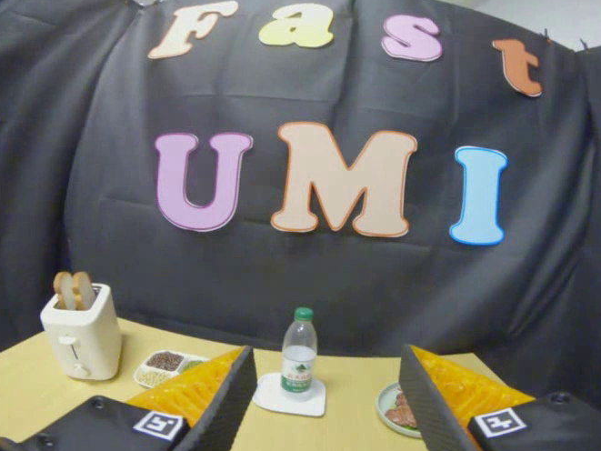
Q1. In this picture, how far from the camera is the point at (360, 23)? Give it in centimeters. Number only.
A1. 65.4

Q2. How far into the scene is the point at (369, 245), counting from the camera? Give it in centimeters. Number only.
A2. 70.0

Q3. For the point at (103, 311) and the point at (517, 320), whose distance to the camera is larger?
A3. point at (517, 320)

Q4. Length of the straight line joining the point at (103, 311) and the point at (369, 245)? Give it in centimeters. Number only.
A4. 62.4

Q5. distance camera the point at (261, 32)
Give it in centimeters. Number only.
A5. 68.5

Q6. Give me the depth of the point at (511, 357). Give it in centimeters. Number only.
A6. 65.8

